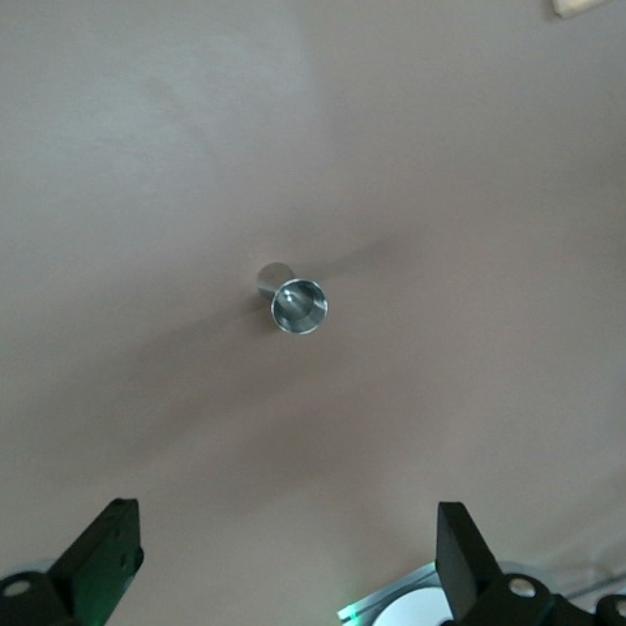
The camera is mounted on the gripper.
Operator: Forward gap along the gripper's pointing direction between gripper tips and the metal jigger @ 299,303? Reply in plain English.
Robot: Depth-wise, along the approach, the metal jigger @ 299,303 lies in front of the fingers by 28.1 cm.
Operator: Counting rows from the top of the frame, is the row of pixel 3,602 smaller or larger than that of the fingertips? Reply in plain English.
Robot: The row number is larger for pixel 3,602.
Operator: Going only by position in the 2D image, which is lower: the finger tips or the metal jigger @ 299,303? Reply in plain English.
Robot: The finger tips are lower in the 2D image.
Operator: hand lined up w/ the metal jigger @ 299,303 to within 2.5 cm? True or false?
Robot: false
